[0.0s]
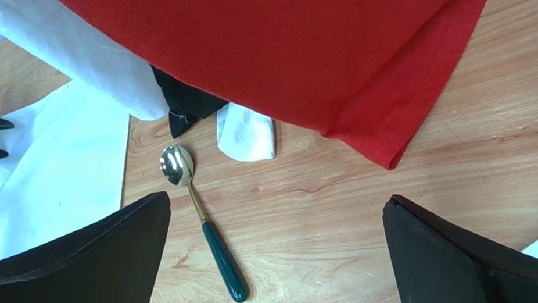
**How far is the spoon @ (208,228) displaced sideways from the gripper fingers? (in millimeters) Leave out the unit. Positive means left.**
65

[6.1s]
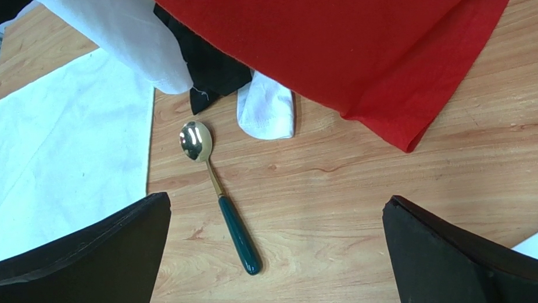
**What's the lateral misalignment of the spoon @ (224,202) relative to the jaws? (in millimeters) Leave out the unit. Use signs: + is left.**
51

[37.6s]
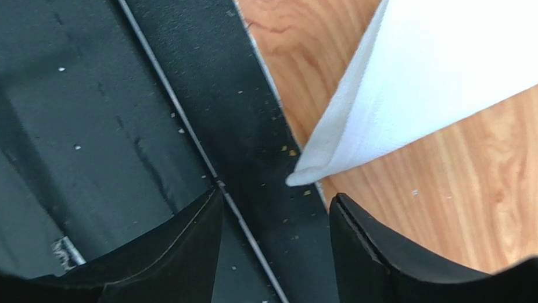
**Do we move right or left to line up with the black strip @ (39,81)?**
left

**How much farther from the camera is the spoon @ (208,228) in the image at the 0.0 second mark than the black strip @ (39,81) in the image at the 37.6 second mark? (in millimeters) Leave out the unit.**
230

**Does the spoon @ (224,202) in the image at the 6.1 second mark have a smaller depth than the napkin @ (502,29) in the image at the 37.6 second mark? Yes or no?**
No.

